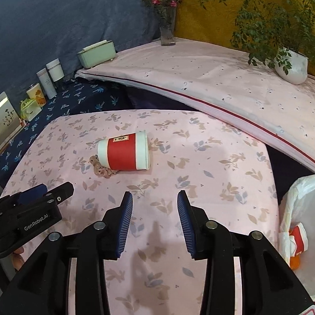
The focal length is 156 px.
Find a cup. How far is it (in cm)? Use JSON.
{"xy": [125, 152], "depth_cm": 24.9}
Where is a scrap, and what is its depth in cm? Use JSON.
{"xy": [101, 170], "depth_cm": 26.9}
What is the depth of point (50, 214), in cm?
11.4
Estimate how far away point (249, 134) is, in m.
0.28
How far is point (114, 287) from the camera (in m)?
0.15
